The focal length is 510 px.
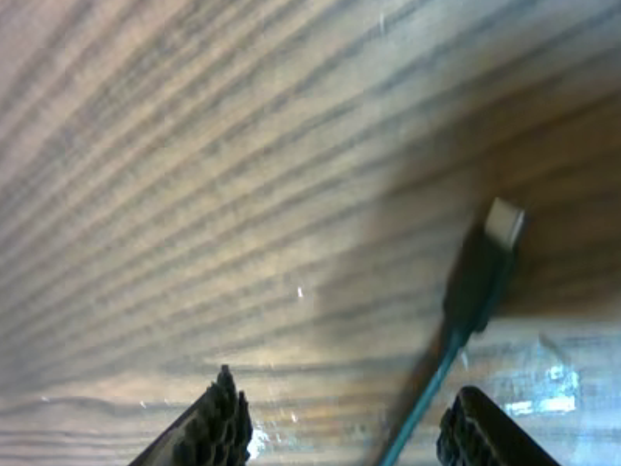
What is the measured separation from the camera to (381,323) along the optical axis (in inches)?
4.82

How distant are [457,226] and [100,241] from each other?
4.43 inches

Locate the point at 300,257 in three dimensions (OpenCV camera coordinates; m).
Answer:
(-0.002, 0.006, 0.128)

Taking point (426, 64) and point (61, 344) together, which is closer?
point (426, 64)

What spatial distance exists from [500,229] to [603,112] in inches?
1.16

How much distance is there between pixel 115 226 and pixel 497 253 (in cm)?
11.2

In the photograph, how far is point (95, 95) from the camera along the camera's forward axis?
146mm

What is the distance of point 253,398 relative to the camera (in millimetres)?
151

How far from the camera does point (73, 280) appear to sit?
0.176 meters

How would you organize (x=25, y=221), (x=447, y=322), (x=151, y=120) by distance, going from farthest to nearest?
(x=25, y=221), (x=151, y=120), (x=447, y=322)

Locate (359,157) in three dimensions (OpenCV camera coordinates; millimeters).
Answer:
(11, -17, 113)

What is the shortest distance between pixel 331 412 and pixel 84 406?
0.106 m

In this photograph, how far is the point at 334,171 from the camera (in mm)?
117

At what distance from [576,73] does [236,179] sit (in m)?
0.082

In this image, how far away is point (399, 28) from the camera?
10.0 centimetres

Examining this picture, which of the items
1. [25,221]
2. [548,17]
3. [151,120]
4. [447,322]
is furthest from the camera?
[25,221]

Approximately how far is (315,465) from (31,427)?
0.136m

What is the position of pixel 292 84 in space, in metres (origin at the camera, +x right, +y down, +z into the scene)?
(-0.004, -0.034, 0.115)

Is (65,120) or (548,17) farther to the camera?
(65,120)

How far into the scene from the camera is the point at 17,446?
22.9cm

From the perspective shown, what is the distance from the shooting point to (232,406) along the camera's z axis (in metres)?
0.084

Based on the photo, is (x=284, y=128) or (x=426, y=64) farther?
(x=284, y=128)

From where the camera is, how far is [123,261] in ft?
0.529
